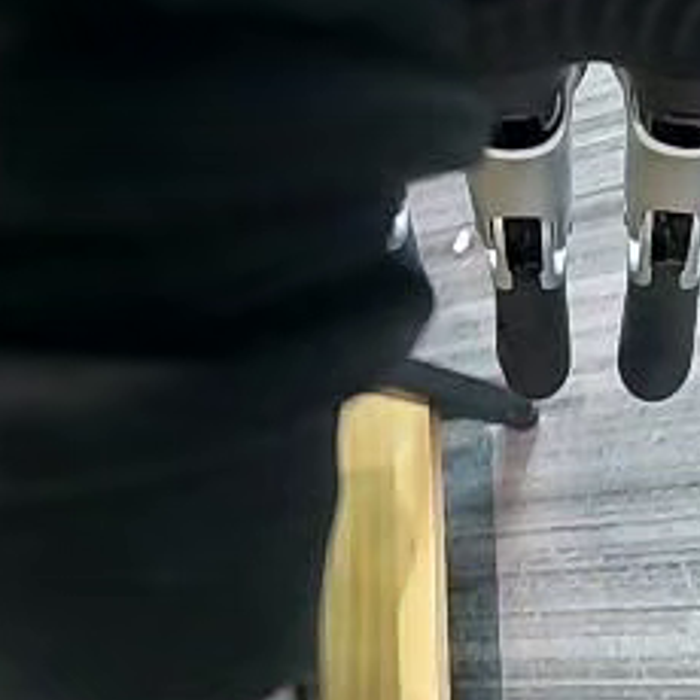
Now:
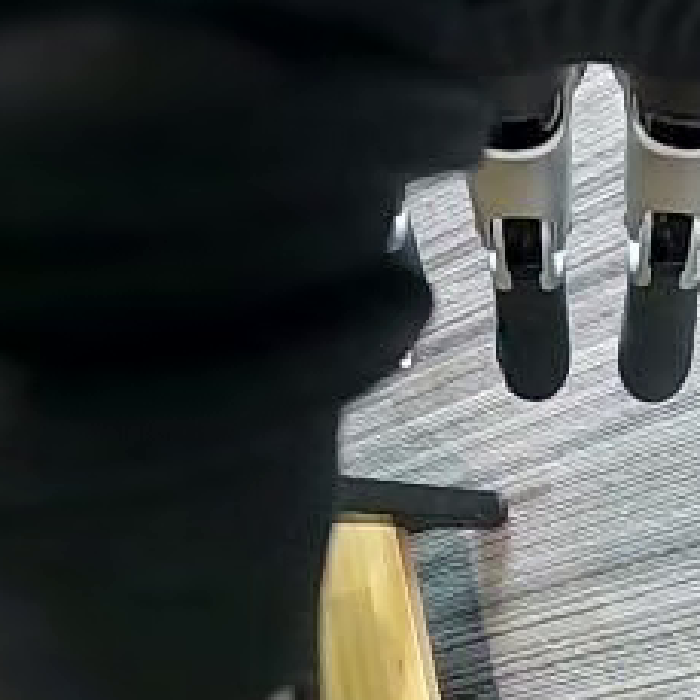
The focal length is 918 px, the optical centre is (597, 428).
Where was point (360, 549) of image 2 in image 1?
[390, 425]
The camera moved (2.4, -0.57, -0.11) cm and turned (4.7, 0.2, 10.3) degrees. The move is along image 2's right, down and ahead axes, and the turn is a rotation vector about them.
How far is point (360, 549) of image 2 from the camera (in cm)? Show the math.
Same point in image 1: (390, 425)
Lens distortion: small
With the camera's turn undone = (390, 425) rotated by (-4.7, -0.2, -10.3) degrees = (395, 538)
Parallax in x = 395 - 360 = 35 px
Pixels from centre = 395 - 597 = -202 px
Depth = (focal length * move right - pixels from centre * move ahead) / parallax = (918 * 2.4 - (-202) * (-0.11)) / 35 = (2203.2 - 22.22) / 35 = 2180.98 / 35 = 62.3 cm
